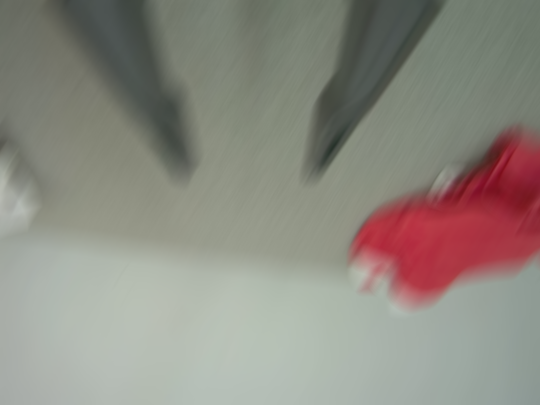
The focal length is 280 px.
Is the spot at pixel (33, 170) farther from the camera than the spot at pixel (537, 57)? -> Yes
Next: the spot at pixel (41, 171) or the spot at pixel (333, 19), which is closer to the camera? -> The spot at pixel (333, 19)
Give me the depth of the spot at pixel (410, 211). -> Roughly 26.1 centimetres
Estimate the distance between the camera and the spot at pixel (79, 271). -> Roughly 62.2 centimetres
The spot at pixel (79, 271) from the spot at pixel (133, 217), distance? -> Roughly 42.8 centimetres
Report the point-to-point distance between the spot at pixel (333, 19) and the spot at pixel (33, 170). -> Roughly 30.2 centimetres
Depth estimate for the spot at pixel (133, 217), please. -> Roughly 33.0 centimetres
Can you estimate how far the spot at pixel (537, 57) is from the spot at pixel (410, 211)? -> Roughly 13.8 centimetres
